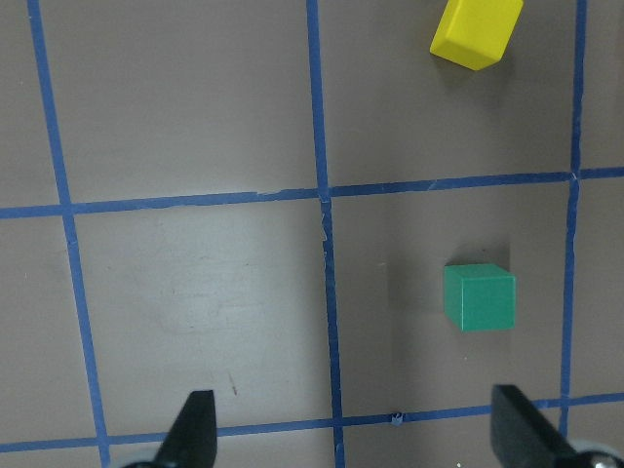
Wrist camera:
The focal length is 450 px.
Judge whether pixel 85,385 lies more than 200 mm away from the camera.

yes

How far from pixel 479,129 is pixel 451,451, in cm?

33.5 cm

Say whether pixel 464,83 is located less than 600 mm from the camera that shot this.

yes

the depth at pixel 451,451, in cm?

47.9 cm

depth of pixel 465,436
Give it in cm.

47.7 cm

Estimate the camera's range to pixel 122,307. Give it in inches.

17.2 in

